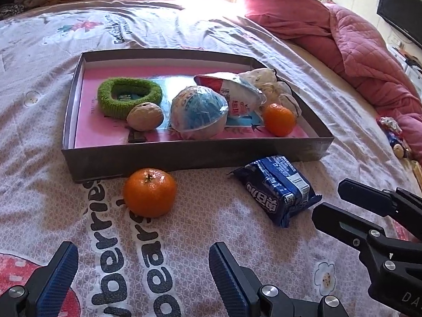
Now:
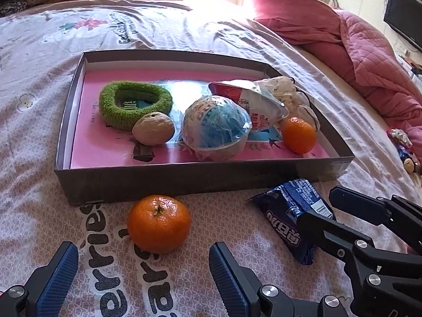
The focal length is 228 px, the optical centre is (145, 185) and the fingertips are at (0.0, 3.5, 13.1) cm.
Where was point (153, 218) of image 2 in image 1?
[144, 186]
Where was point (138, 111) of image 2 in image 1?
[132, 102]
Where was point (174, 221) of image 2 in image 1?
[163, 189]
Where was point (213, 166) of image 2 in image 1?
[196, 144]
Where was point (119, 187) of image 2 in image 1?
[116, 164]
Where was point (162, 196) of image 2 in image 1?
[152, 168]
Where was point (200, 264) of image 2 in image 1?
[186, 226]
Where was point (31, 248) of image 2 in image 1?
[41, 218]
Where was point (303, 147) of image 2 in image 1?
[283, 130]
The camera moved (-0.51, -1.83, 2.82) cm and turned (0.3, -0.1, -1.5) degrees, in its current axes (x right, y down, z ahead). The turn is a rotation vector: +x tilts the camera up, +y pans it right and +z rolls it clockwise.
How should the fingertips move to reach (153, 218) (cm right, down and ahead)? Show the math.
Match in image 1: (144, 186)
Lens distortion: small
Without the rotation = (144, 186) rotated by (-0.3, 0.1, 1.5) degrees = (144, 187)
Disparity in y = 187 - 218 = -31 px
Pixels from centre = 187 - 185 = 2 px
Depth = (focal length * move down - pixels from centre * move ahead) / disparity = (228 * (-1.83) - 2 * 2.82) / (-31) = (-417.24 - 5.64) / (-31) = -422.88 / (-31) = 13.6 cm
Right of the camera = (x - centre x) * depth / focal length = (153 - 145) * 13.6 / 228 = 0.5 cm
Down from the camera = (y - centre y) * depth / focal length = (218 - 185) * 13.6 / 228 = 2.0 cm
Offset = (right, down, depth) - fingertips = (0.5, 2.0, 13.6) - (0.0, 3.5, 13.1) = (0.5, -1.5, 0.5) cm
Would the fingertips close on that exact spot? maybe
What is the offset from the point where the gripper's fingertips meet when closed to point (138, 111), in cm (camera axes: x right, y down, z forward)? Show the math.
Match in image 1: (132, 102)
Lens distortion: small
Without the rotation = (132, 102) rotated by (-0.3, 0.1, 1.5) degrees = (135, 103)
Disparity in y = 103 - 111 = -8 px, too small to triangulate
Depth by eye ~ 20.2 cm
Right of the camera ~ -0.6 cm
Down from the camera ~ -6.8 cm
Offset = (right, down, depth) - fingertips = (-0.6, -6.8, 20.2) - (0.0, 3.5, 13.1) = (-0.6, -10.3, 7.1) cm
Would the fingertips close on that exact spot? no
